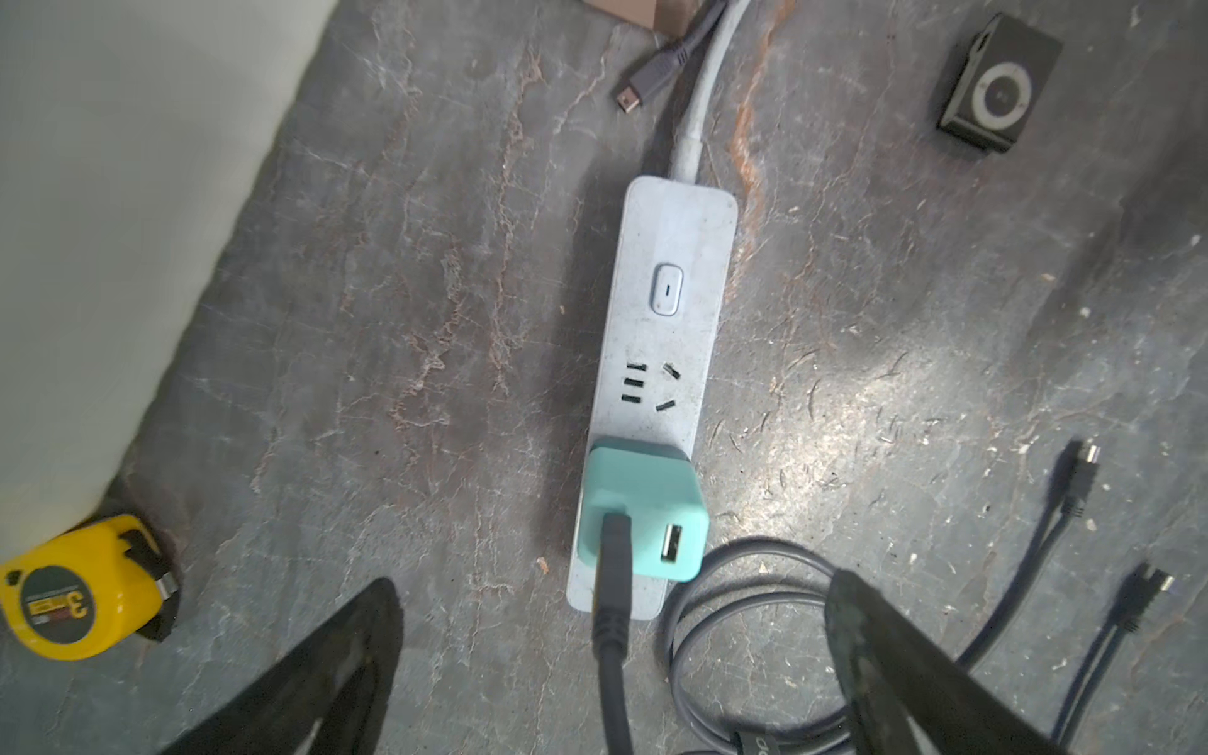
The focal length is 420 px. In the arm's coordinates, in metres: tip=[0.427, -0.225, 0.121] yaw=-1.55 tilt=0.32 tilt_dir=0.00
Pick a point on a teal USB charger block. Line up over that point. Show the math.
Teal USB charger block: at (639, 480)
Going straight down, the gripper lands at: (610, 558)
Error right in the picture ≈ 0.010 m
Error up in the picture ≈ 0.007 m
Picture right, in the arm's axes = (cos(yaw), sin(yaw)) = (cos(-1.55), sin(-1.55)) = (0.021, -1.000)
Picture up, in the arm's axes = (-sin(yaw), cos(yaw)) = (1.000, 0.021)
Move = error right · picture right + error up · picture up = 0.010 · (0.021, -1.000) + 0.007 · (1.000, 0.021) = (0.007, -0.010) m
New position = tip + move = (0.427, -0.225) + (0.007, -0.010) = (0.434, -0.235) m
Distance to move = √(0.007² + (-0.010)²) = 0.012 m
Already lined up (within 0.02 m)? 0.012 < 0.02, so yes
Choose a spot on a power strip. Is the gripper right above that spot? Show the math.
Power strip: at (681, 218)
Going straight down, the gripper lands at: (610, 558)
Error right in the picture ≈ 0.028 m
Error up in the picture ≈ 0.092 m
Picture right, in the arm's axes = (cos(yaw), sin(yaw)) = (cos(-1.55), sin(-1.55)) = (0.021, -1.000)
Picture up, in the arm's axes = (-sin(yaw), cos(yaw)) = (1.000, 0.021)
Move = error right · picture right + error up · picture up = 0.028 · (0.021, -1.000) + 0.092 · (1.000, 0.021) = (0.093, -0.026) m
New position = tip + move = (0.427, -0.225) + (0.093, -0.026) = (0.520, -0.251) m
Distance to move = √(0.093² + (-0.026)²) = 0.097 m
Lined up (within 0.02 m)? 0.097 ≥ 0.02, so no
